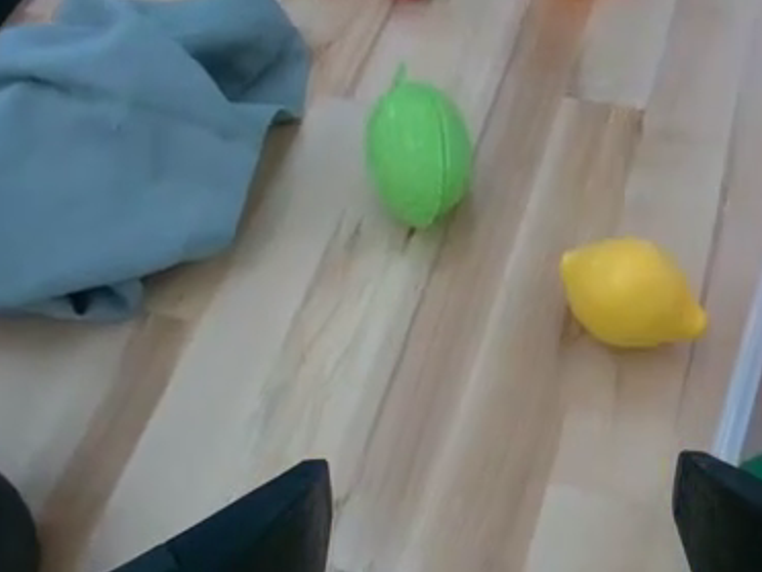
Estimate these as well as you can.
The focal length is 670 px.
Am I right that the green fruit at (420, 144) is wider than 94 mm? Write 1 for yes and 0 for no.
0

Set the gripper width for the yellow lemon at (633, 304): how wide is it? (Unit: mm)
It's about 45 mm across.

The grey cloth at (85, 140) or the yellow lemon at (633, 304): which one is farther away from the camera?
The grey cloth is more distant.

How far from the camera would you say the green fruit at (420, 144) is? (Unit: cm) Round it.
It's 29 cm away.

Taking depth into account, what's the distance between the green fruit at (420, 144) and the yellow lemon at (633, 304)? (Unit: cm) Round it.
About 12 cm.

